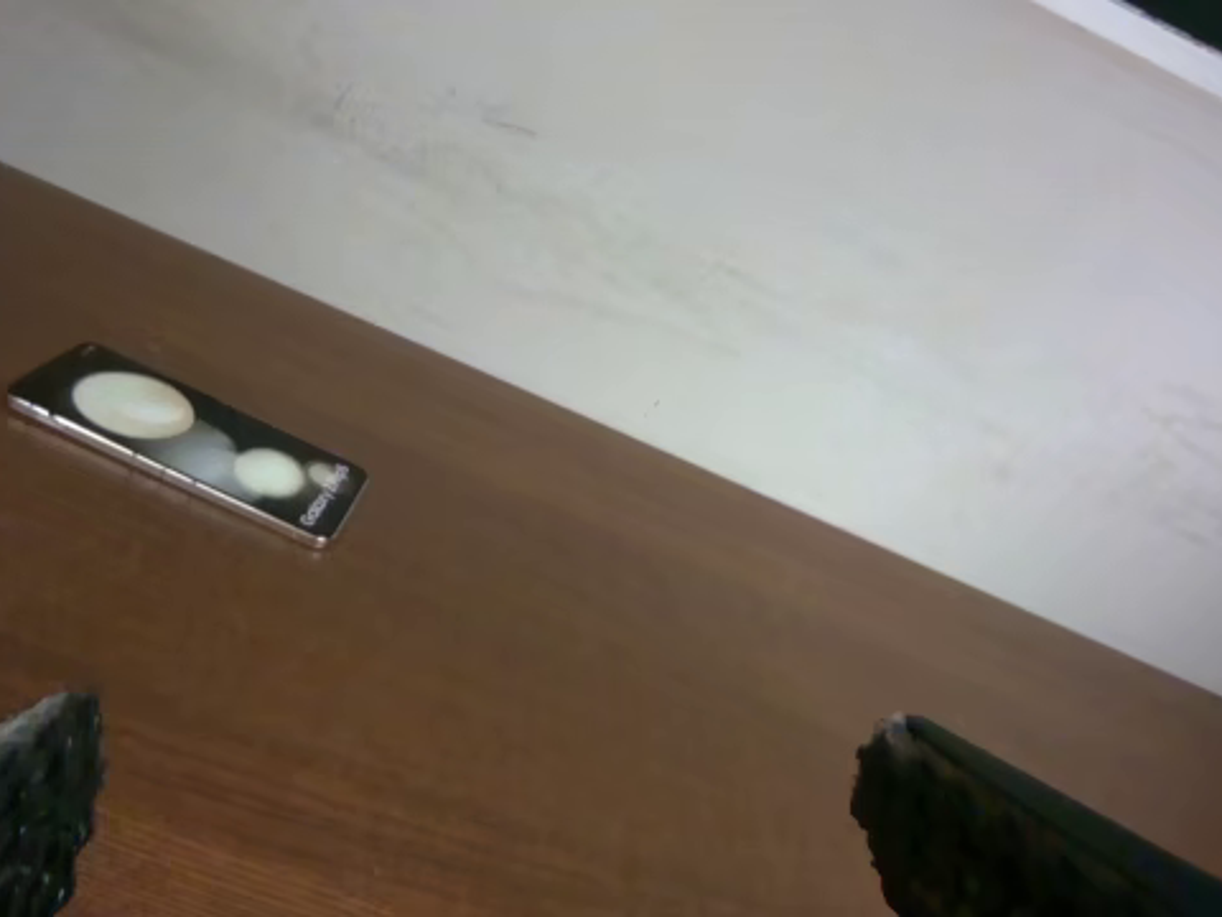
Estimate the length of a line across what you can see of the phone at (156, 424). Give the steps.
True size ≈ 16.7 cm
Endpoints: (38, 369), (350, 514)
Size in the image = sqrt((350 - 38)^2 + (514 - 369)^2) = 344 px
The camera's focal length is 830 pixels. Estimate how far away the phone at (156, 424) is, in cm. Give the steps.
Distance = focal length * true size / size in the image = 830 * 16.7 / 344 = 40.3 cm
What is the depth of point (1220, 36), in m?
0.523
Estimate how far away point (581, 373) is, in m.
0.625
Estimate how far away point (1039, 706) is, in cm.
55.4
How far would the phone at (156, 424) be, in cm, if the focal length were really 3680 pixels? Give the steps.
Distance = focal length * true size / size in the image = 3680 * 16.7 / 344 = 178.7 cm
